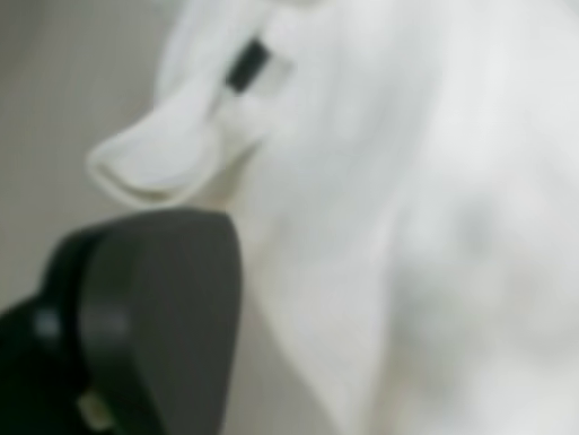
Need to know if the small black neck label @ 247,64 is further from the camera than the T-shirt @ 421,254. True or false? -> True.
